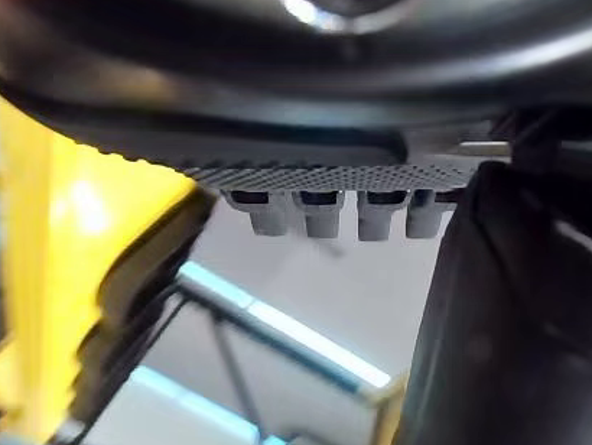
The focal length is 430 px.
- deeper of the spot at (506, 239) and the spot at (241, 185): The spot at (241, 185).
- the spot at (441, 32) distance from the spot at (406, 438): 5.7 cm.
- the spot at (456, 127) depth from viewpoint: 5.3 cm.
